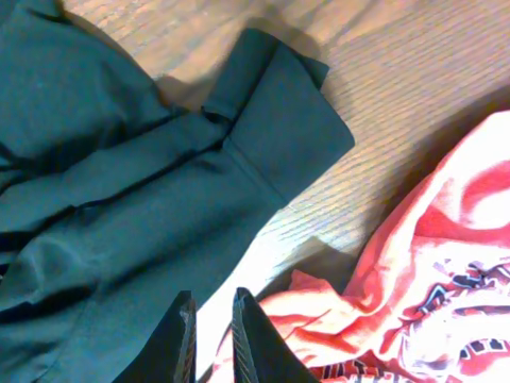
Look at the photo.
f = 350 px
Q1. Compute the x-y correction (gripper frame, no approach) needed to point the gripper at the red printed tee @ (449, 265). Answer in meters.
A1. You'd move 0.179 meters right and 0.087 meters down.

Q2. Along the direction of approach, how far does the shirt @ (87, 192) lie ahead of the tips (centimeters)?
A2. The shirt @ (87, 192) is 17.5 centimeters ahead.

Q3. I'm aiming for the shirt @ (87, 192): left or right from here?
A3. Left, as far as I can tell.

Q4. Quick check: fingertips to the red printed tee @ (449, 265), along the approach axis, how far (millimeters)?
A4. Approximately 140 millimeters.

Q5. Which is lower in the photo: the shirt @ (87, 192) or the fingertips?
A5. In the photo, the fingertips appear lower than the shirt @ (87, 192).

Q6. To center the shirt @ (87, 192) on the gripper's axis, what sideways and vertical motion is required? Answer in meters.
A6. You'd move 0.099 meters left and 0.044 meters down.

